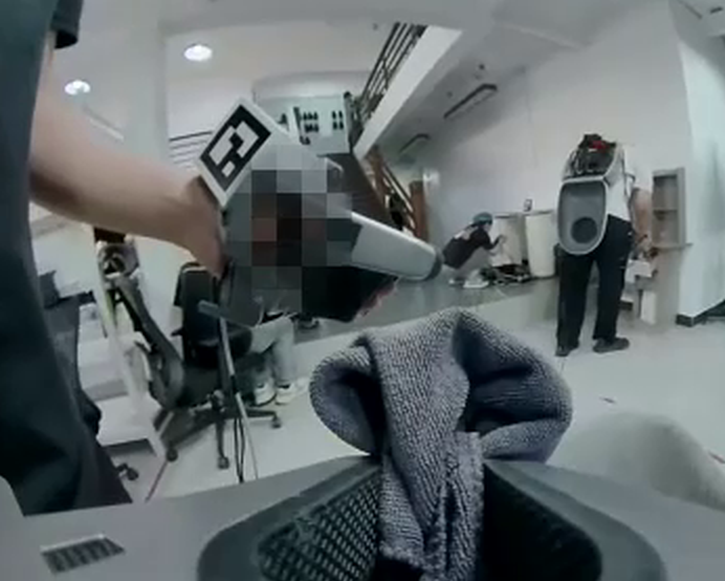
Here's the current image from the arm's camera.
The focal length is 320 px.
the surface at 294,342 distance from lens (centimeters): 238
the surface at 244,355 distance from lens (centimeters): 180
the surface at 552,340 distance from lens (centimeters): 231
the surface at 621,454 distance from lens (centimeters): 26
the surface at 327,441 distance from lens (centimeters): 160
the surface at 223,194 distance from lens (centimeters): 22
